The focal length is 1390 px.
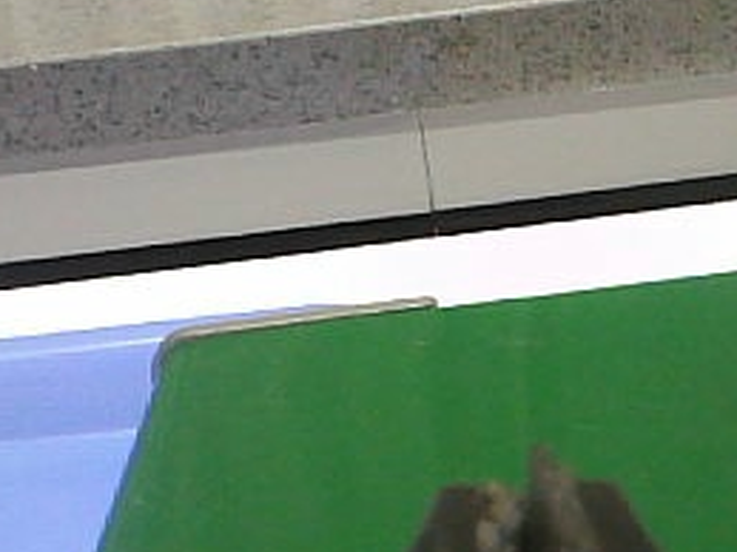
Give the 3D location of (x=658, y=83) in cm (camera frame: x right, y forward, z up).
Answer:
(11.6, 54.8, 7.7)

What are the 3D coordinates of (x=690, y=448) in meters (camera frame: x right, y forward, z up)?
(0.073, 0.312, -0.039)

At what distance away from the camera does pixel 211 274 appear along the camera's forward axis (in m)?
0.59

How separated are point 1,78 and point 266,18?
0.10 metres

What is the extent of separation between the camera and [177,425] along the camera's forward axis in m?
0.36

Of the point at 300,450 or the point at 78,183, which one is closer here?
the point at 300,450

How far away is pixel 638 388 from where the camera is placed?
1.104 ft

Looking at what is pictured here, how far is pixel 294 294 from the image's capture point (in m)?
0.56

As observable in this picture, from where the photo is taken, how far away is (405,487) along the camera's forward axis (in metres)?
0.32

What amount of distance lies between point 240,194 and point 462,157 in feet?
0.31

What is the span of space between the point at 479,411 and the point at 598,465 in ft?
0.13

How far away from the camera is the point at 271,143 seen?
57.4cm

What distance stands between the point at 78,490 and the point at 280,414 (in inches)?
5.10

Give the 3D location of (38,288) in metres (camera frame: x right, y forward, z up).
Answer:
(-0.136, 0.601, -0.005)

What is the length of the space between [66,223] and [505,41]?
0.655ft

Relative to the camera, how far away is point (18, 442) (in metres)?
0.49

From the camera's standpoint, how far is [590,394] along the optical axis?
1.109ft

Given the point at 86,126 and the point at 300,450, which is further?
the point at 86,126

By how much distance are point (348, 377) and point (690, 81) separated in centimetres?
24.7

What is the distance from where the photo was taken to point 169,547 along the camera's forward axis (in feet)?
1.04
